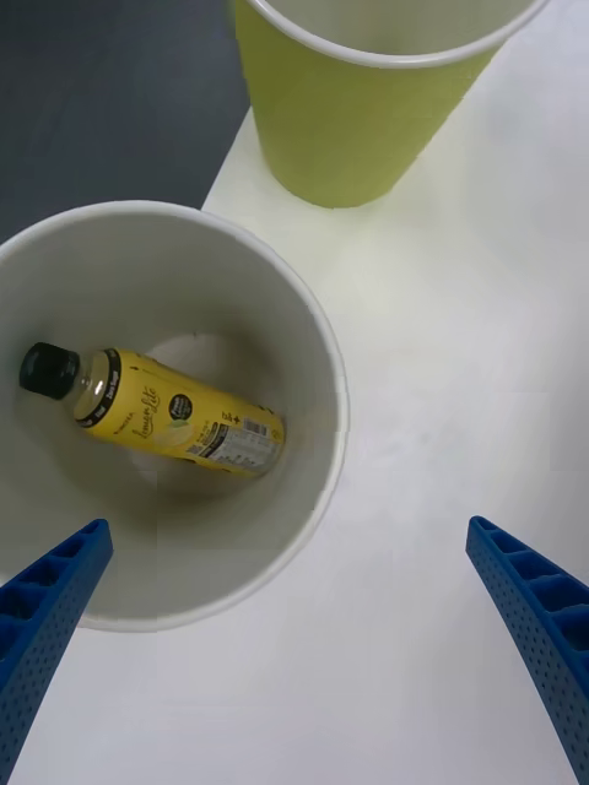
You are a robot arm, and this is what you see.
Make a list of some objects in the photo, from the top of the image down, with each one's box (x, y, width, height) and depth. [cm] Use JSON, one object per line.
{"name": "yellow-green bucket", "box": [236, 0, 311, 207], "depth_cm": 27.8}
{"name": "white bucket", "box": [0, 201, 348, 429], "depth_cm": 34.3}
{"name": "yellow bottle", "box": [20, 342, 265, 135], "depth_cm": 30.3}

